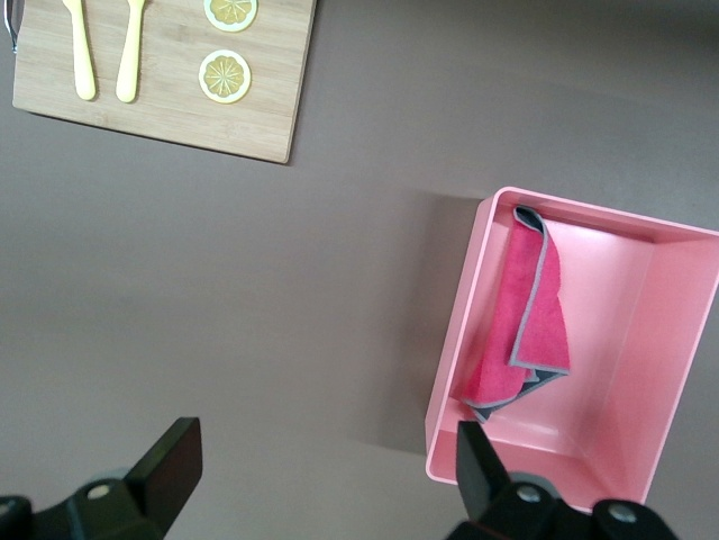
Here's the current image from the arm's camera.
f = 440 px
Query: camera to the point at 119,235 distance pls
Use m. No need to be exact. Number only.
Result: 0.55
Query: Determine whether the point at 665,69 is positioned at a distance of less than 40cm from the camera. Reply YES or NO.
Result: NO
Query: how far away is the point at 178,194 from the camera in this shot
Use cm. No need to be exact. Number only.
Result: 54
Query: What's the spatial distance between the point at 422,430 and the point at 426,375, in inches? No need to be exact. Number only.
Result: 3
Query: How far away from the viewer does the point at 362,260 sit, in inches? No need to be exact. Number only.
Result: 21
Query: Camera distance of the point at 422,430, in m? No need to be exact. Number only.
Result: 0.57
